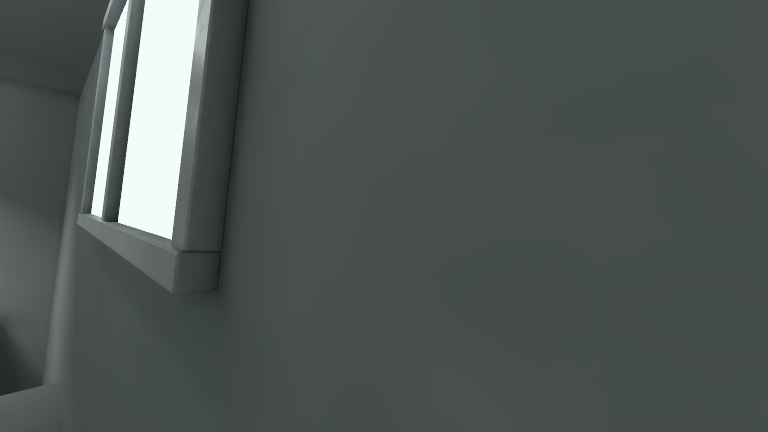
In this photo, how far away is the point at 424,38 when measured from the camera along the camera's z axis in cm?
15.4

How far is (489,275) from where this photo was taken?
0.121m

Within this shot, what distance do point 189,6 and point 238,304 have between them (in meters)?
0.441

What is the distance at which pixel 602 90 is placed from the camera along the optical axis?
10.2 cm

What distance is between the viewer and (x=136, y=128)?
59.3 cm

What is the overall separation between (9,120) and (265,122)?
10.776 feet

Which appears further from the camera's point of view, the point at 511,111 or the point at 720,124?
the point at 511,111

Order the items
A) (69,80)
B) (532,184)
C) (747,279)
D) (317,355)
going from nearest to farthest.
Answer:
(747,279) < (532,184) < (317,355) < (69,80)

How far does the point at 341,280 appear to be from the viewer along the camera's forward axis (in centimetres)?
17.9

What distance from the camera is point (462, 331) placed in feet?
0.415

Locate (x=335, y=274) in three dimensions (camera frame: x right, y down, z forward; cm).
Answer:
(-3.1, 3.8, 18.3)

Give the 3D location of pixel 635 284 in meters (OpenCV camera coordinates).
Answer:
(0.081, 0.022, 0.092)

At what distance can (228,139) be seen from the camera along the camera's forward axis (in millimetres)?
296

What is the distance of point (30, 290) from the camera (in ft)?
7.224

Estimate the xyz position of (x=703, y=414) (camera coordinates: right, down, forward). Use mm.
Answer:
(90, 56, 80)

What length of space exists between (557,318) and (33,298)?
3555 mm

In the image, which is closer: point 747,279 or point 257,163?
point 747,279

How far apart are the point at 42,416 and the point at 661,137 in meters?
1.975

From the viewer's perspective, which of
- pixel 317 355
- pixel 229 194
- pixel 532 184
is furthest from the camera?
pixel 229 194

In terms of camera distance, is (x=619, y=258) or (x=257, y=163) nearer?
(x=619, y=258)

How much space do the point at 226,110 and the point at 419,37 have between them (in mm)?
228

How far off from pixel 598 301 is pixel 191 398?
400 millimetres

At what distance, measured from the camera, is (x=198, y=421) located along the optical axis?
11.74 inches
